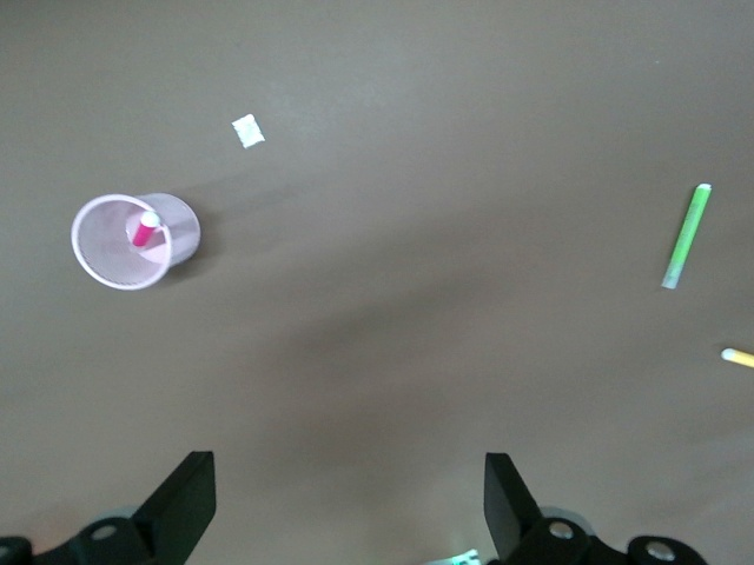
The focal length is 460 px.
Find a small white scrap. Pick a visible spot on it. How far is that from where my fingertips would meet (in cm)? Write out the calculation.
Where the fingertips would meet: pixel (352, 460), depth ≈ 16.4 cm
Small white scrap: pixel (247, 132), depth ≈ 49.7 cm
Ahead = object depth − fingertip depth = 49.7 − 16.4 = 33.3 cm
Right of the fingertips ≈ -13.5 cm
Down from the fingertips ≈ -23.2 cm
Total distance = √(ahead² + right² + down²) = √(33.3² + (-13.5)² + (-23.2)²) = 42.8 cm
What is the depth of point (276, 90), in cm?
48.7
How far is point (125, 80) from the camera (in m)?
0.474
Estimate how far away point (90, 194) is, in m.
0.501
